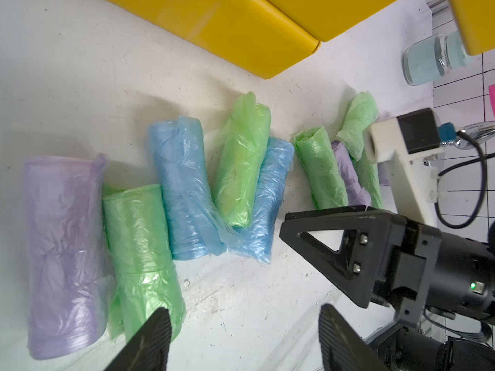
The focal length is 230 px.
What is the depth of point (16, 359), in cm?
13.3
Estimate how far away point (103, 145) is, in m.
0.160
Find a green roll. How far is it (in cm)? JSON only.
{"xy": [310, 142], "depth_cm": 26.1}
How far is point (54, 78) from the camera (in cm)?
14.5
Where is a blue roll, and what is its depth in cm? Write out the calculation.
Pixel: (259, 233)
Edges: (249, 257), (286, 141)
Size in the image = √((286 - 249)² + (257 - 141)²) = 122 px
Actual size ≈ 10.7 cm
Distance from the camera = focal length · actual size / size in the image = 230 · 10.7 / 122 = 20.2 cm
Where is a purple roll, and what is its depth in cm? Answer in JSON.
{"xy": [71, 269], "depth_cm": 12.6}
